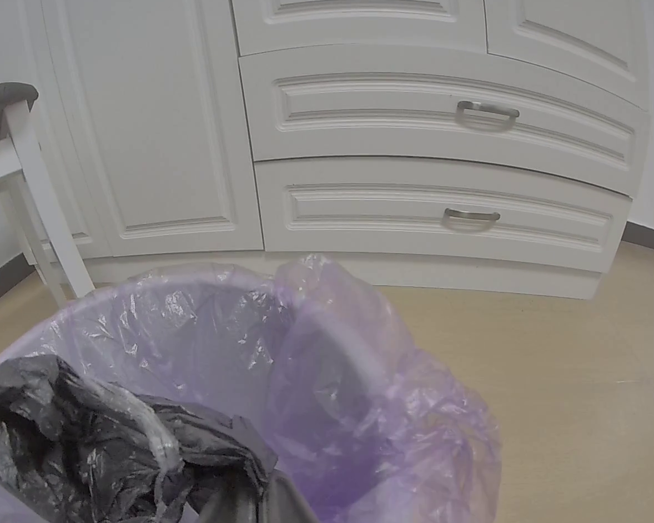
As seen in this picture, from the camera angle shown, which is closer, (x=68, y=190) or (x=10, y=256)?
(x=68, y=190)

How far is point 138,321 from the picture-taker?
153mm

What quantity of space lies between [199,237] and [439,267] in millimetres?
509

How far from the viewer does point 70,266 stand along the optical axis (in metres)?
0.252

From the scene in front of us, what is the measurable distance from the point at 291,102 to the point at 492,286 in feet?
1.770

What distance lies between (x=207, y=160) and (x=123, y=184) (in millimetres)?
209

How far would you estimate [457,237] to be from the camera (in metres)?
0.566

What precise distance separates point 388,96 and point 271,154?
216 millimetres

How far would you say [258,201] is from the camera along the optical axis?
55.0 centimetres

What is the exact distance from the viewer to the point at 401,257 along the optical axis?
60.0 centimetres

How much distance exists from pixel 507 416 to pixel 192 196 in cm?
65.1

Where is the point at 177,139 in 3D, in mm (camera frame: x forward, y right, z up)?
(488, -266, 243)

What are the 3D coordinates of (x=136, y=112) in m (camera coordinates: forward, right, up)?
(0.458, -0.342, 0.307)

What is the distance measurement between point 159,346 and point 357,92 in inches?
18.51

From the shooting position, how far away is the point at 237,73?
442 mm

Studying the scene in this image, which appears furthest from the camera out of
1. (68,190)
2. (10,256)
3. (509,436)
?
(10,256)

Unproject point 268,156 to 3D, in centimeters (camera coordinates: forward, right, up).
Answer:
(50.7, -9.7, 19.0)

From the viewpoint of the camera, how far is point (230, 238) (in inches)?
23.02

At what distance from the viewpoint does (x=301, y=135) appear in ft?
1.608

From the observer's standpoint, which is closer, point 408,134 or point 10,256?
point 408,134

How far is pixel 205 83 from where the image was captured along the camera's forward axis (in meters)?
0.446

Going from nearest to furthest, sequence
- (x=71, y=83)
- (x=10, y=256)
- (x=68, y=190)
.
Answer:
(x=71, y=83) < (x=68, y=190) < (x=10, y=256)
